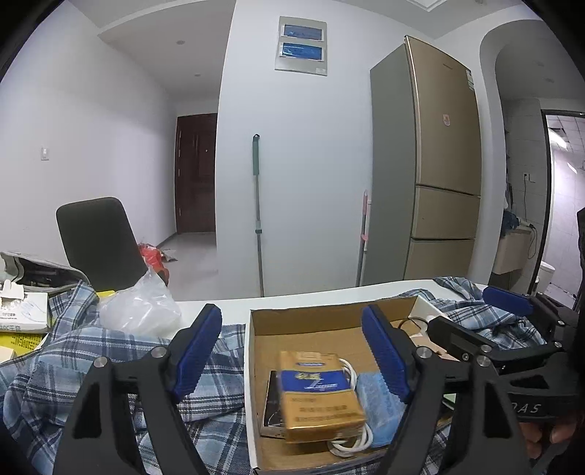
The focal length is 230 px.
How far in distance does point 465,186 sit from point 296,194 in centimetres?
96.3

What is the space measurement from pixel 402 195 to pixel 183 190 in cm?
358.0

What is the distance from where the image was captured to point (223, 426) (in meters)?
0.138

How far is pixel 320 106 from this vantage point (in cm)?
115.2

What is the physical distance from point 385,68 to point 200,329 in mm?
1464

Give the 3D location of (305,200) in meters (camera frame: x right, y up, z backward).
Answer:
(0.078, 0.273, -1.296)

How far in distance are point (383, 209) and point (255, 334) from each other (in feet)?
3.745

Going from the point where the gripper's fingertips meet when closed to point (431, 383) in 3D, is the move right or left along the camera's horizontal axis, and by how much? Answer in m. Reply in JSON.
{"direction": "right", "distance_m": 0.049}

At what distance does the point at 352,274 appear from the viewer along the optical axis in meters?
1.468

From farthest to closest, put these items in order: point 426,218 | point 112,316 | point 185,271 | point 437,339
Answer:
point 185,271 > point 426,218 > point 112,316 > point 437,339

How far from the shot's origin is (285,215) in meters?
1.301

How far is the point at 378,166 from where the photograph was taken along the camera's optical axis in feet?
3.957

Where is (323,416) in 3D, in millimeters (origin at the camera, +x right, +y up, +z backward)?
(20, -108, -112)

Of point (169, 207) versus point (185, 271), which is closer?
point (185, 271)

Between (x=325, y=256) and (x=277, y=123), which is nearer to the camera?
(x=277, y=123)

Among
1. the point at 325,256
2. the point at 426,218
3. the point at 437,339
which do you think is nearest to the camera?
the point at 437,339

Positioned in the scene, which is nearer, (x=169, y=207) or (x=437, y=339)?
(x=437, y=339)

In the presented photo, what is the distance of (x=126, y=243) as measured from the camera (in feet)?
2.138

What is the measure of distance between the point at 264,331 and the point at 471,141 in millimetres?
1338

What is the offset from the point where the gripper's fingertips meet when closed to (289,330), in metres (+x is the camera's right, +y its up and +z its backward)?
(-0.004, -0.067, -0.129)

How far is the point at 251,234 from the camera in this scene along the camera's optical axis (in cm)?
129.9

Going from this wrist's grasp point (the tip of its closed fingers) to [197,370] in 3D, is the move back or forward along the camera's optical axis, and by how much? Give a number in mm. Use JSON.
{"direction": "back", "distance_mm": 50}

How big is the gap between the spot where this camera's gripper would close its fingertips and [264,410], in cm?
9.7

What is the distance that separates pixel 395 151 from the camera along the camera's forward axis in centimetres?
101.7

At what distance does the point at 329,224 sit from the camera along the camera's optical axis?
135.5 centimetres

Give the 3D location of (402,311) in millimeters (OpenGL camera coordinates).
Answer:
(159, -93, -286)

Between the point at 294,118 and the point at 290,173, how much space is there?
33.9 cm
